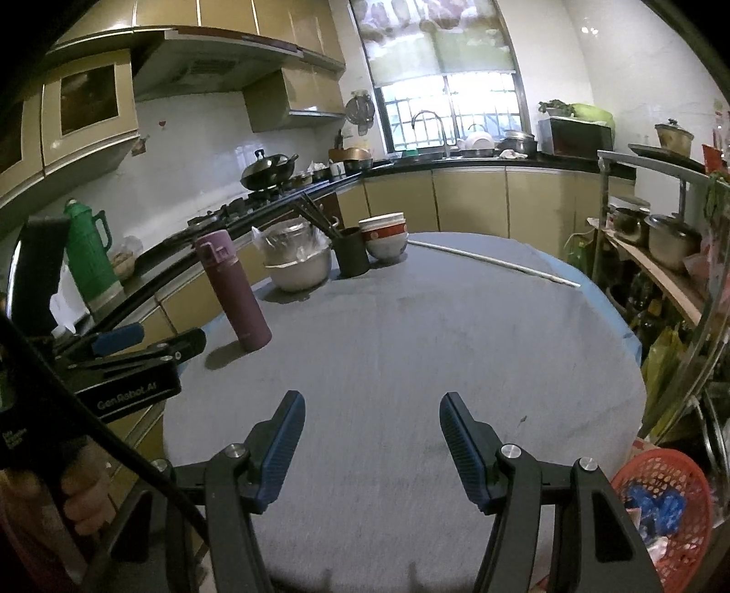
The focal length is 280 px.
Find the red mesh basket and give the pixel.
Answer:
(657, 478)

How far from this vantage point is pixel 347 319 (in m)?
0.514

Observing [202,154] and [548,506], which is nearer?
[548,506]

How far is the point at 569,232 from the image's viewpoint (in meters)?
1.278

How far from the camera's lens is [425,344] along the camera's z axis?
0.412m

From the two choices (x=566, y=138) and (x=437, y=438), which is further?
(x=566, y=138)

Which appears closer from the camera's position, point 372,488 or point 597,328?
point 372,488

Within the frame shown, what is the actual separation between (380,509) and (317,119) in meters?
2.147

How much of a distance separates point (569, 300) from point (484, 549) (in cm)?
42.6

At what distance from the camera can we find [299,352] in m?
0.459

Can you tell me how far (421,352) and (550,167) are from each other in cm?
147.5

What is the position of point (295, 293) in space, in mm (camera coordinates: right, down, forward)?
(-175, -67, 656)

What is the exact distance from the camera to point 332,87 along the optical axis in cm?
156.7

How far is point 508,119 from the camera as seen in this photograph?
5.189ft

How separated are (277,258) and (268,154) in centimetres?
143.0

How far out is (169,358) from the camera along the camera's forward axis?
0.375ft

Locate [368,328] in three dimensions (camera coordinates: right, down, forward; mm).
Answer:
(0, 11, 476)

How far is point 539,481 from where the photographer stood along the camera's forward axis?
63 millimetres
